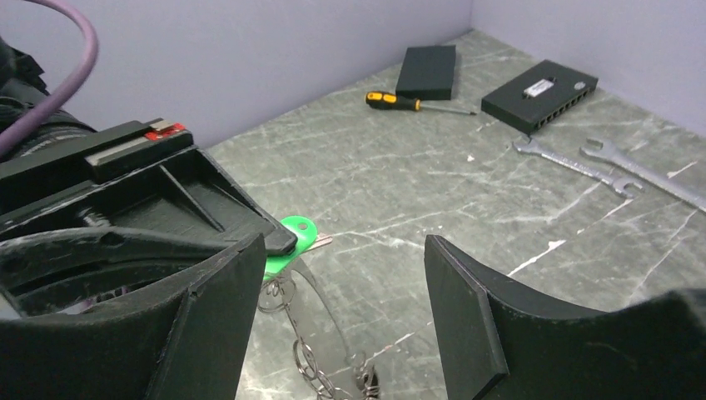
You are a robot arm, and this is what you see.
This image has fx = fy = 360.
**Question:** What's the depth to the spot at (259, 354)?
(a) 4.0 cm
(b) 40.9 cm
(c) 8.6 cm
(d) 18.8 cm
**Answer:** b

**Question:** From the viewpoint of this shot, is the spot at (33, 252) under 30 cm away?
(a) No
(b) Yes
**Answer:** b

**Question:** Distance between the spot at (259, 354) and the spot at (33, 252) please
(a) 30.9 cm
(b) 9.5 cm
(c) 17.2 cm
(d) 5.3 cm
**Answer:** a

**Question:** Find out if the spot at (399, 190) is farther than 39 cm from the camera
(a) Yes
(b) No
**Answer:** a

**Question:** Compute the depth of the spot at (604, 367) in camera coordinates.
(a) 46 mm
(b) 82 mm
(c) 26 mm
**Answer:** a

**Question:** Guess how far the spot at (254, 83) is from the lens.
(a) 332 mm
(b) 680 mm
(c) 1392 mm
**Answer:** b

